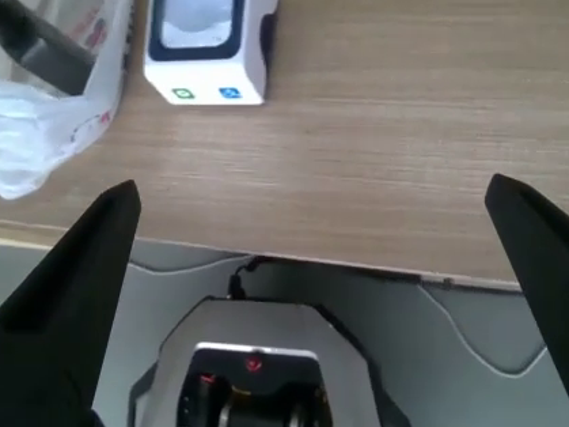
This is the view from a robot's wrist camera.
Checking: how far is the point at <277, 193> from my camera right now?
Approximately 14.4 in.
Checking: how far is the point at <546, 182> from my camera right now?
Approximately 12.9 in.
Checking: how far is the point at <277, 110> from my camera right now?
Approximately 15.1 in.
